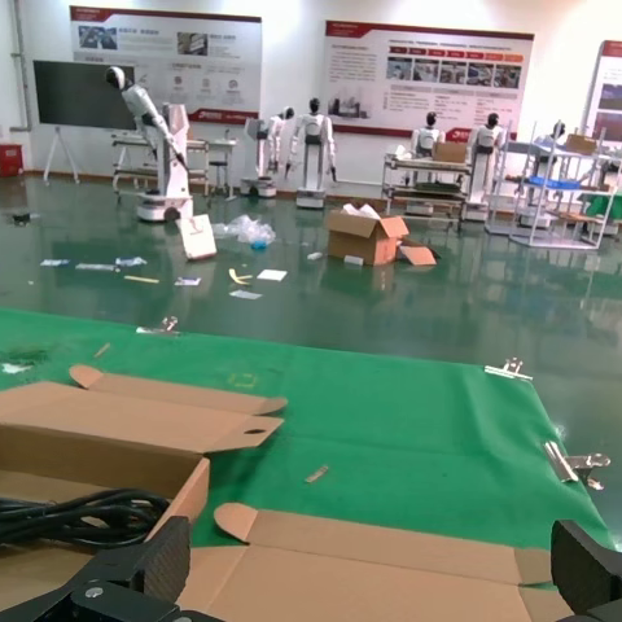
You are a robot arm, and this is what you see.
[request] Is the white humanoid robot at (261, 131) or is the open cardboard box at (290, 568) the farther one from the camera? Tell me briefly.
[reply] The more distant is the white humanoid robot.
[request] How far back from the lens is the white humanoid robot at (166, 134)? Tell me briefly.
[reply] 511.5 cm.
